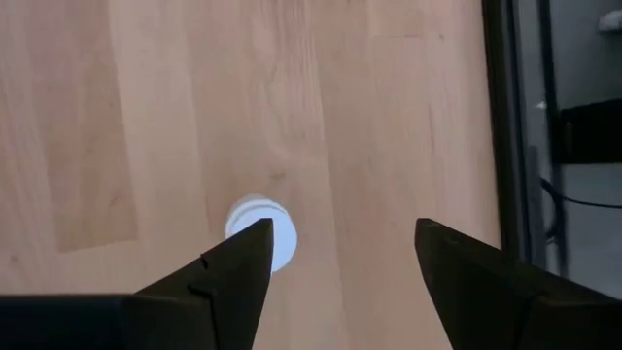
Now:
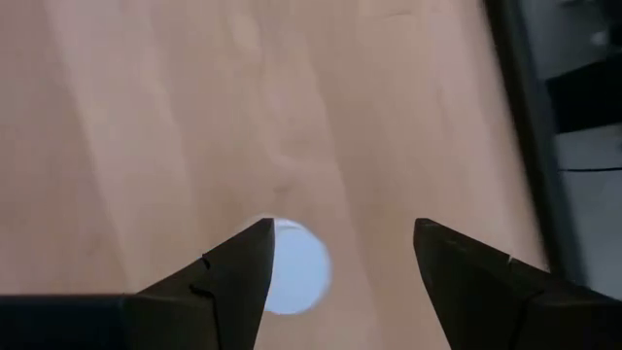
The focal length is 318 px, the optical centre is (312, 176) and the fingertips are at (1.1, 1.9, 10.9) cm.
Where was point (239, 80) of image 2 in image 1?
[253, 81]
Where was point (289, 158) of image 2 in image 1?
[285, 151]
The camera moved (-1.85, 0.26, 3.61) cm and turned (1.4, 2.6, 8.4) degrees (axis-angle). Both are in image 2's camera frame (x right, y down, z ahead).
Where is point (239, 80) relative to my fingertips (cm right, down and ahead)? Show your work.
Match in image 1: (253, 81)
Lens distortion: small
Corrected for the turn = (253, 81) rotated by (-1.4, -2.6, -8.4) degrees = (226, 99)
Disparity in y = 99 - 80 = 19 px
Pixels from centre = 99 - 176 = -77 px
Depth = (focal length * move down - pixels from centre * move ahead) / disparity = (318 * 0.26 - (-77) * 3.61) / 19 = (82.68 - (-277.97)) / 19 = 360.65 / 19 = 19.0 cm
Right of the camera = (x - centre x) * depth / focal length = (239 - 312) * 19.0 / 318 = -4.4 cm
Down from the camera = (y - centre y) * depth / focal length = (80 - 176) * 19.0 / 318 = -5.7 cm
Offset = (right, down, depth) - fingertips = (-4.4, -5.7, 19.0) - (1.1, 1.9, 10.9) = (-5.5, -7.6, 8.1) cm
Is that point where the fingertips would close? no
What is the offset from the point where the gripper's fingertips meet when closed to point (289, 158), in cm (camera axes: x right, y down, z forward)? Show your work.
Match in image 1: (285, 151)
Lens distortion: small
Corrected for the turn = (285, 151) rotated by (-1.4, -2.6, -8.4) degrees = (268, 164)
Disparity in x = 268 - 289 = -21 px
Pixels from centre = 268 - 312 = -44 px
Depth = (focal length * move right - pixels from centre * move ahead) / disparity = (318 * (-1.85) - (-44) * 3.61) / (-21) = (-588.3 - (-158.84)) / (-21) = -429.46 / (-21) = 20.5 cm
Right of the camera = (x - centre x) * depth / focal length = (289 - 312) * 20.5 / 318 = -1.5 cm
Down from the camera = (y - centre y) * depth / focal length = (158 - 176) * 20.5 / 318 = -1.2 cm
Offset = (right, down, depth) - fingertips = (-1.5, -1.2, 20.5) - (1.1, 1.9, 10.9) = (-2.6, -3.1, 9.6) cm
Is that point where the fingertips would close? no
